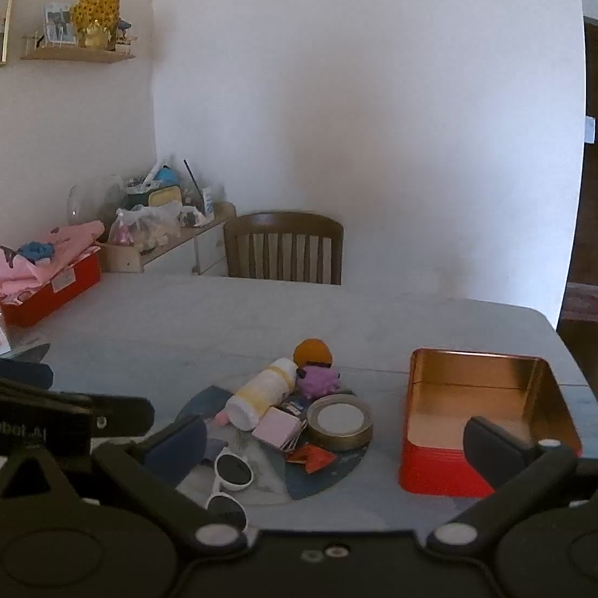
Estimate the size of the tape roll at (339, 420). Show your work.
True size ≈ 7.1 cm
Opposite edges: (307, 423), (372, 421)
Apparent size = √((372 - 307)² + (423 - 421)²) = 65 px
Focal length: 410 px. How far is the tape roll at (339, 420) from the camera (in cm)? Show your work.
Depth = focal length · true size / apparent size = 410 · 7.1 / 65 = 44.8 cm
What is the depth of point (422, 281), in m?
1.462
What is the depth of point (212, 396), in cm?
51.5
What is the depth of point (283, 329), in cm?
68.4
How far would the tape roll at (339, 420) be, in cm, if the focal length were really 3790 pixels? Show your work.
Depth = focal length · true size / apparent size = 3790 · 7.1 / 65 = 414.0 cm
